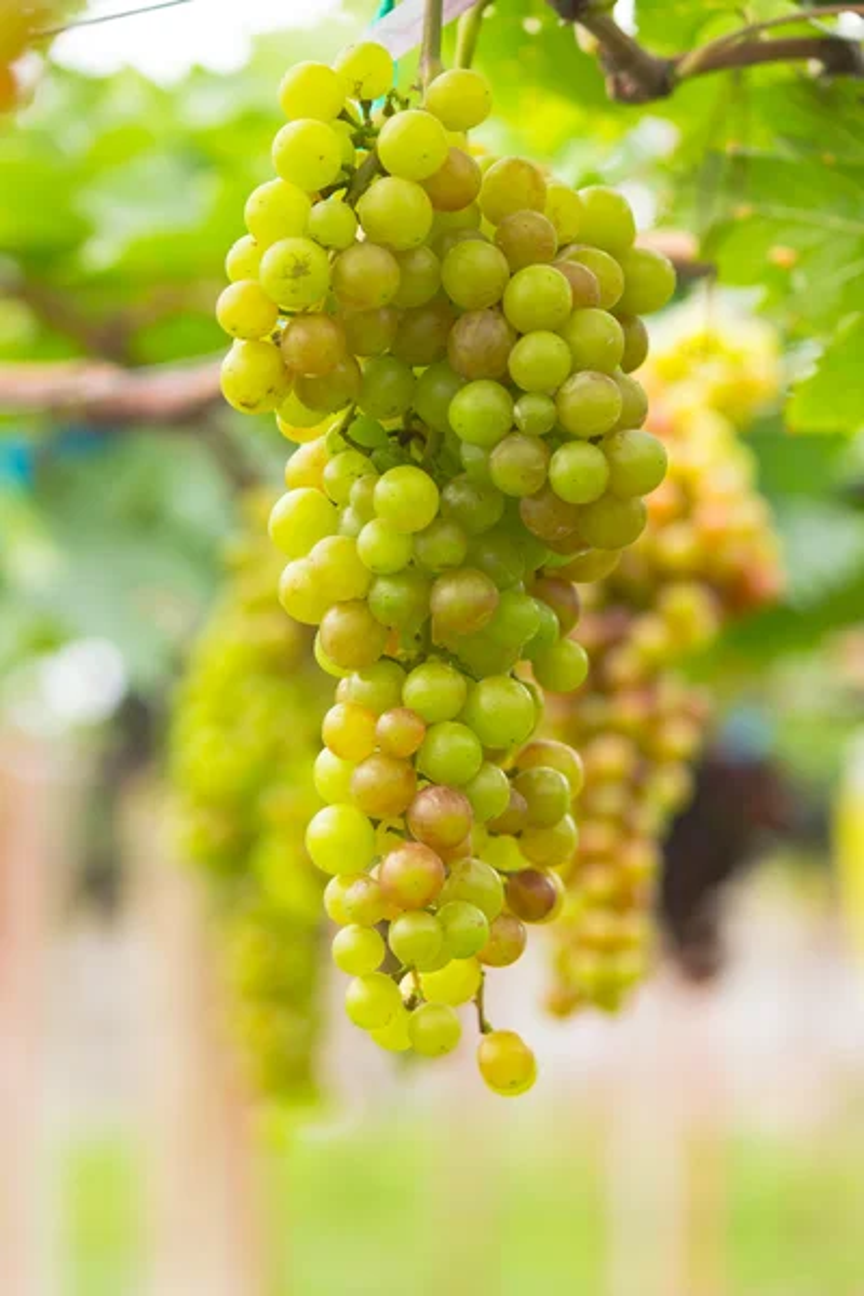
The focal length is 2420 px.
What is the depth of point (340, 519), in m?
0.649
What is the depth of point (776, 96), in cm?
82.4
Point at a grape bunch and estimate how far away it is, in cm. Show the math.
Pixel: (441, 510)
Endpoints: (433, 87), (493, 1089)
Span in the image = sqrt((493 - 433)**2 + (1089 - 87)**2) = 1004 px
Physical span ~ 26.0 cm
Depth = focal length * physical span / span in the image = 2420 * 26.0 / 1004 = 62.7 cm
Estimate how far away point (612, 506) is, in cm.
63.3
